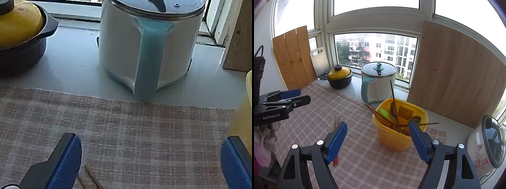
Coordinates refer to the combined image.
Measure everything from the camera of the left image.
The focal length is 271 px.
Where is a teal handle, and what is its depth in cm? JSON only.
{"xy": [152, 38], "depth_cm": 35.3}
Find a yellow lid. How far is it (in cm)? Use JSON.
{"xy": [2, 38], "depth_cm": 37.9}
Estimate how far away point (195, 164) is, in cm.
36.2
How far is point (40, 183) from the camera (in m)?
0.083
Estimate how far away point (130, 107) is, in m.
0.427
